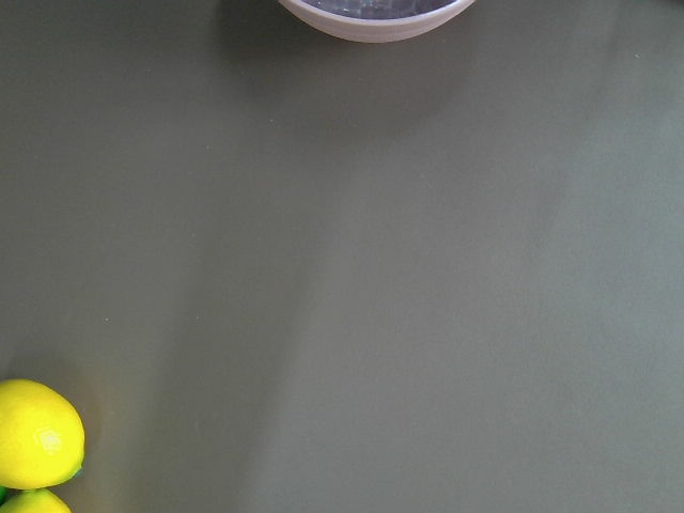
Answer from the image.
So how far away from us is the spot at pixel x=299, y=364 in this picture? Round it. 39 cm
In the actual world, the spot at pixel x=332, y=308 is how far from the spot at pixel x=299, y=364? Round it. 5 cm
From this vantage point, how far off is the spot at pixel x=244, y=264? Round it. 39 cm
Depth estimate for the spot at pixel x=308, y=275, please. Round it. 39 cm
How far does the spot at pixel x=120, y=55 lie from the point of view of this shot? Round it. 39 cm
